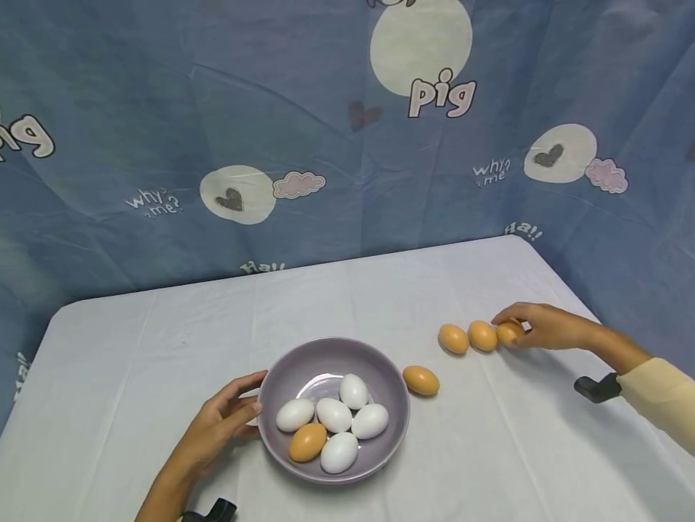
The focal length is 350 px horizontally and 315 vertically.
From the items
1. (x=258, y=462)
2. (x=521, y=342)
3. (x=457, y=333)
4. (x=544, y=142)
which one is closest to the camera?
(x=258, y=462)

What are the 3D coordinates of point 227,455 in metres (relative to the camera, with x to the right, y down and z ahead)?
(-0.168, 0.303, 0.485)

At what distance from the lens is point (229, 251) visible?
2.266 ft

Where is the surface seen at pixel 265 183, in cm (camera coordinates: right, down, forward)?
(-13.9, -14.5, 58.6)

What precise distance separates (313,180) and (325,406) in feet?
1.326

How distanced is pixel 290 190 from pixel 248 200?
2.99 inches

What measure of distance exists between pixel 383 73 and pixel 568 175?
1.386ft

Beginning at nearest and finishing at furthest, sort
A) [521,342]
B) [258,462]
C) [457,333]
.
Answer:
[258,462] < [521,342] < [457,333]

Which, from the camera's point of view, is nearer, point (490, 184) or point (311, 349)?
point (311, 349)

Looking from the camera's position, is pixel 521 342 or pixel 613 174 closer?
pixel 521 342

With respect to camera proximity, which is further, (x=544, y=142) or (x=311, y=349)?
(x=544, y=142)

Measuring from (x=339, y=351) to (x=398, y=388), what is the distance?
0.329ft

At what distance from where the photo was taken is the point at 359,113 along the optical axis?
0.550 m

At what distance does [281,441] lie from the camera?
1.543ft

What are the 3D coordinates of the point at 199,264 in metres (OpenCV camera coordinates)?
(-0.304, 0.009, 0.707)

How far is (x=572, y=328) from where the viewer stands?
1.527 feet

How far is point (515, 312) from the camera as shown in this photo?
0.558 meters

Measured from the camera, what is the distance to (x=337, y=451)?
0.460 meters

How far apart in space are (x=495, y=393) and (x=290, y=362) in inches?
12.89

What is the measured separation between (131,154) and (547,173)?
0.741m

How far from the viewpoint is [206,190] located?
0.565 m

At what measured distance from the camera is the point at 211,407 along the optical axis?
0.441m

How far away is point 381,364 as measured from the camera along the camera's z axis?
0.504 meters
